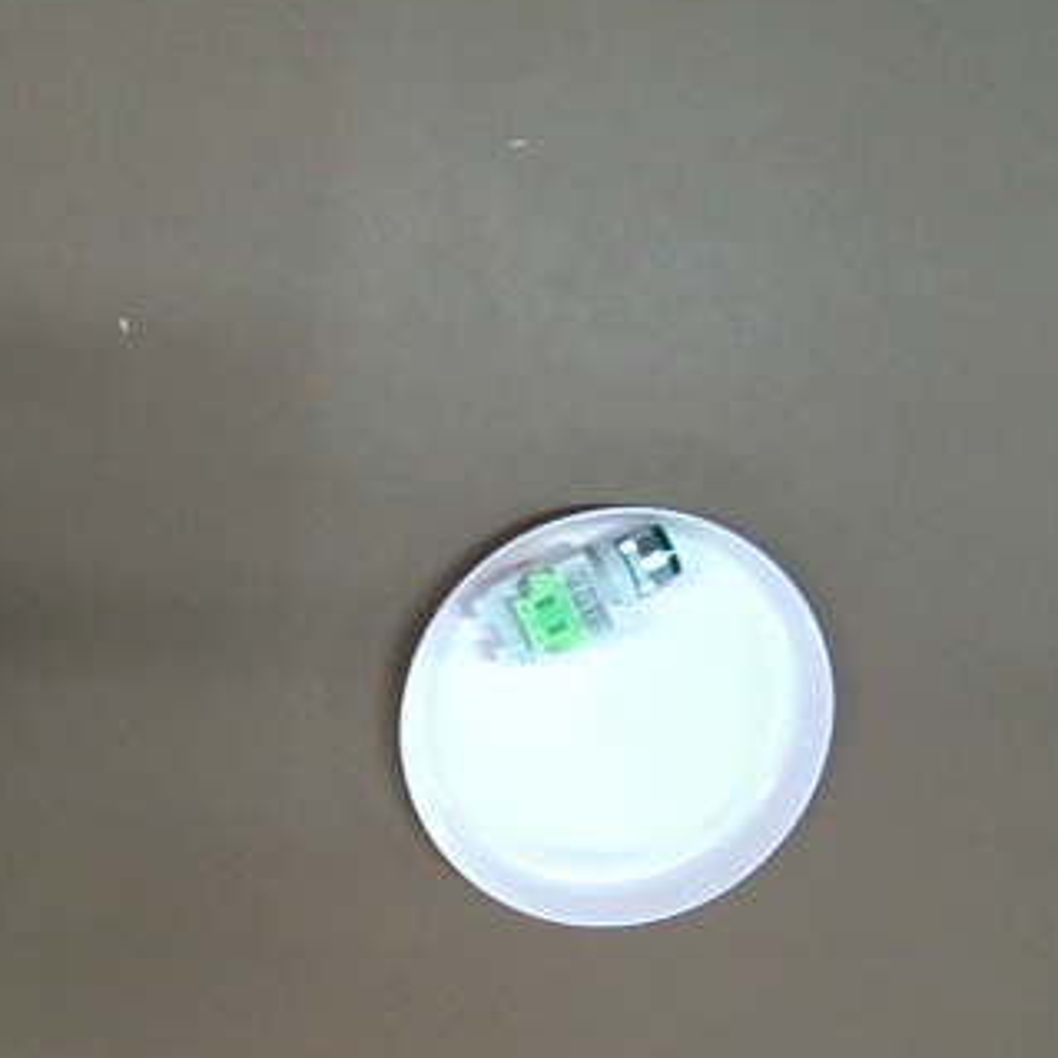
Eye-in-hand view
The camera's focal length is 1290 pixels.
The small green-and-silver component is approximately 3.5 cm in width.
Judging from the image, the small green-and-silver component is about 8.0 cm long.
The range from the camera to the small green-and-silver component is 51.1 cm.
